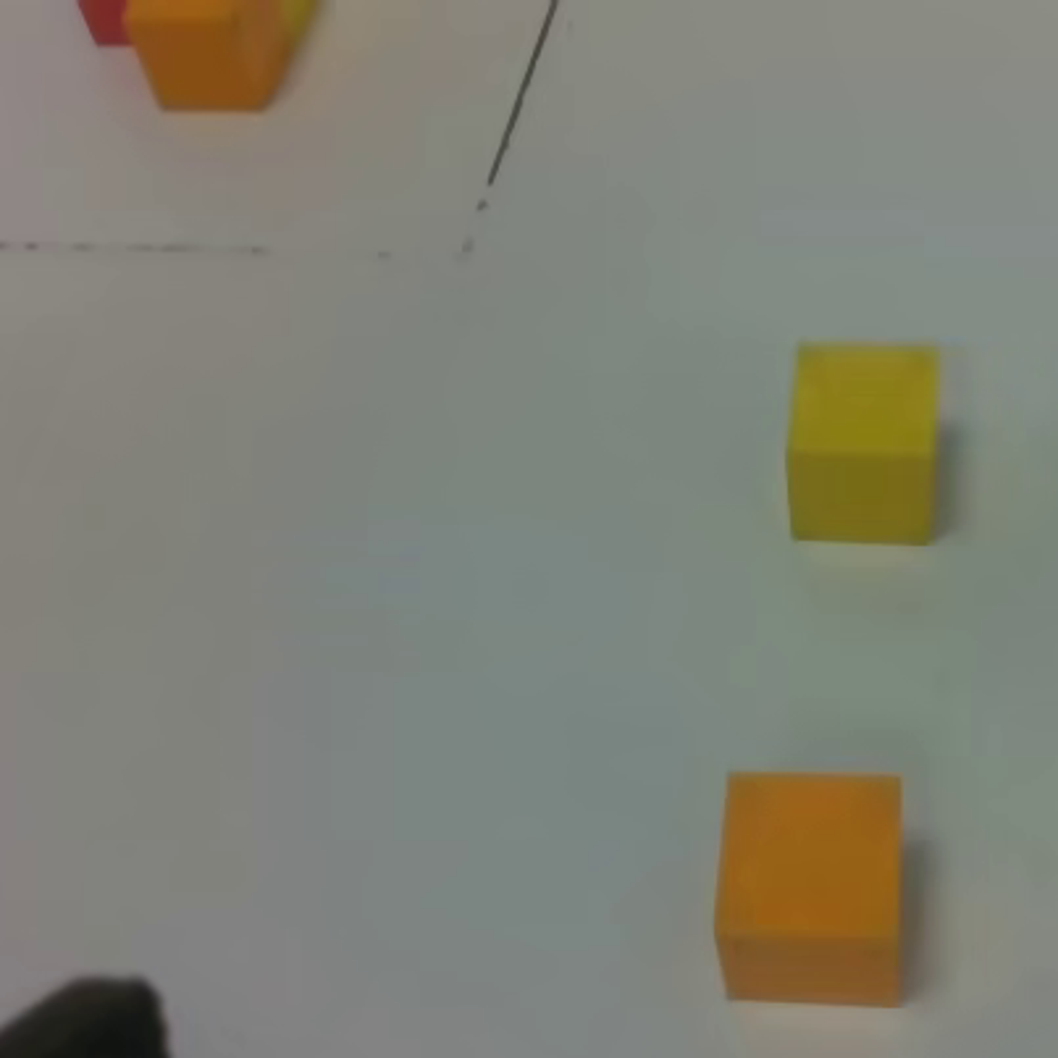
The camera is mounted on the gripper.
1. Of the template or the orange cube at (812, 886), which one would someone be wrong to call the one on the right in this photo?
the template
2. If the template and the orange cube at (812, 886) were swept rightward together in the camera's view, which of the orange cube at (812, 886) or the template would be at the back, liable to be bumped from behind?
the template
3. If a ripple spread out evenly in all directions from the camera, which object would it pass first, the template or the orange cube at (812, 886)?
the orange cube
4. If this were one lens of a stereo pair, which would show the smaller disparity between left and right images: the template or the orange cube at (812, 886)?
the template
